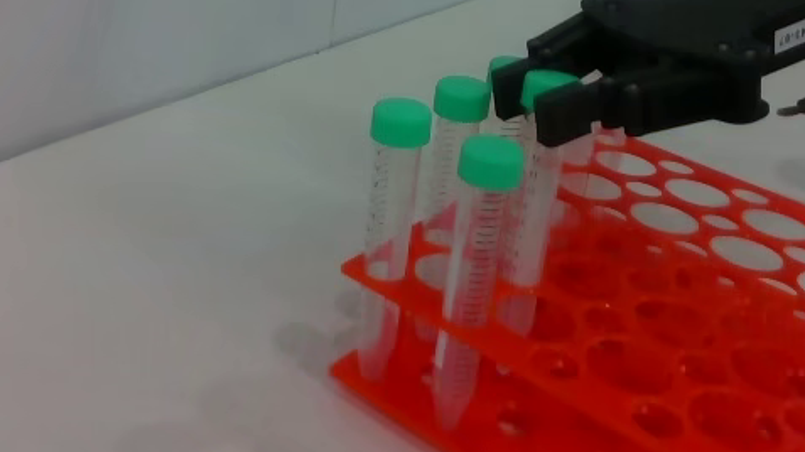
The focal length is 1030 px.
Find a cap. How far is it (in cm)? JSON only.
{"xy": [491, 159], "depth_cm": 31.7}
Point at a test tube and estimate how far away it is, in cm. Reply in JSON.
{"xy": [400, 125], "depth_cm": 33.6}
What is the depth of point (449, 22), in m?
0.806
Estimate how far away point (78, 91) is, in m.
0.551
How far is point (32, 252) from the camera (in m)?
0.445
